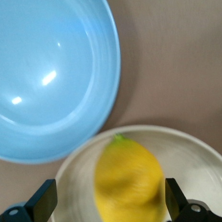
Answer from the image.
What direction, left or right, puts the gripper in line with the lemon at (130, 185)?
Right.
